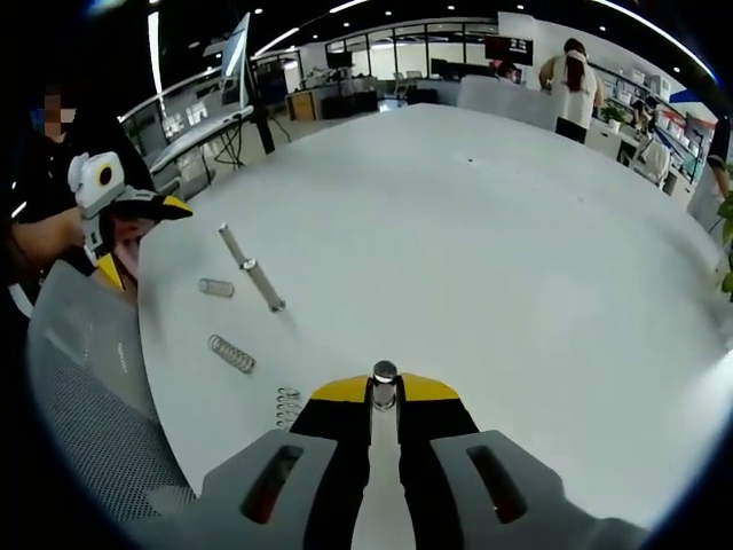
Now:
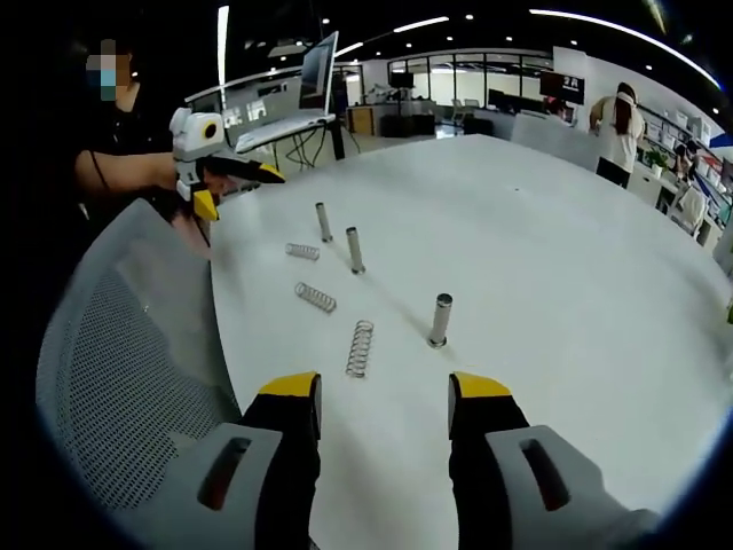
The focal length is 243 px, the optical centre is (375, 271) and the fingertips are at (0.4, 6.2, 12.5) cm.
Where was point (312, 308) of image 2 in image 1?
[229, 367]
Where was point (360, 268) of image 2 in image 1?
[278, 304]
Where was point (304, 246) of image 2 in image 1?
[216, 282]
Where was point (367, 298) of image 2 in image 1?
[289, 346]
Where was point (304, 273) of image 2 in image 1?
[219, 316]
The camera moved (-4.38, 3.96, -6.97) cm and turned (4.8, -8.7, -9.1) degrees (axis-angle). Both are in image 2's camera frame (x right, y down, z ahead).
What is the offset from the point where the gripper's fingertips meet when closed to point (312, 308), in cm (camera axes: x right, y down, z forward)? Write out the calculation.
Same point in image 1: (229, 367)
Lens distortion: too large to triangulate
Depth ~ 25.3 cm
Right of the camera ~ -6.8 cm
Down from the camera ~ 4.0 cm
Offset = (right, down, depth) - fingertips = (-6.8, 4.0, 25.3) - (0.4, 6.2, 12.5) = (-7.2, -2.2, 12.8) cm
Between the fingers? no
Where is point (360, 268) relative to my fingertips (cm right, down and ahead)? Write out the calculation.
Same point in image 1: (278, 304)
Lens distortion: too large to triangulate
Depth ~ 28.4 cm
Right of the camera = (x - centre x) * depth / focal length = (360 - 375) * 28.4 / 243 = -1.8 cm
Down from the camera = (y - centre y) * depth / focal length = (268 - 271) * 28.4 / 243 = -0.4 cm
Offset = (right, down, depth) - fingertips = (-1.8, -0.4, 28.4) - (0.4, 6.2, 12.5) = (-2.2, -6.6, 15.9) cm
Between the fingers? no
